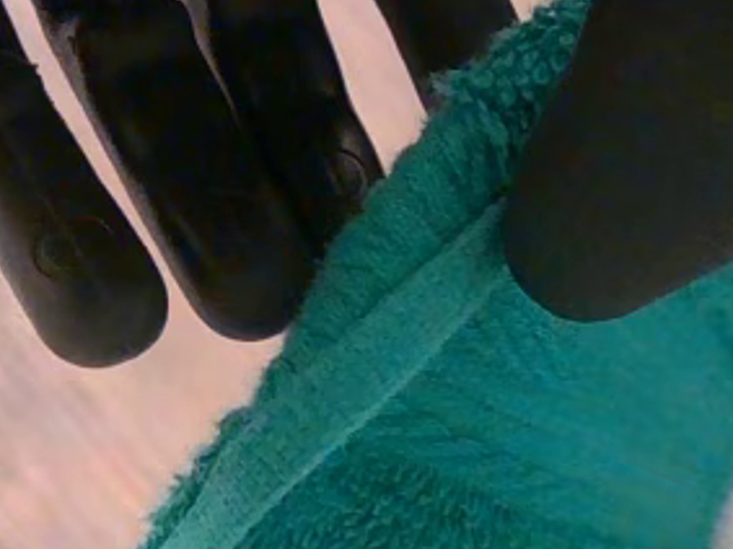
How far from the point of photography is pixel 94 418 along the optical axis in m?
0.602

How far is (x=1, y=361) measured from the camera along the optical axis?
602 millimetres

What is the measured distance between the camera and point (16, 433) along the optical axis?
1.985 feet

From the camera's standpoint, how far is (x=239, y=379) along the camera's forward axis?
601 millimetres

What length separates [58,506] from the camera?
0.605 m
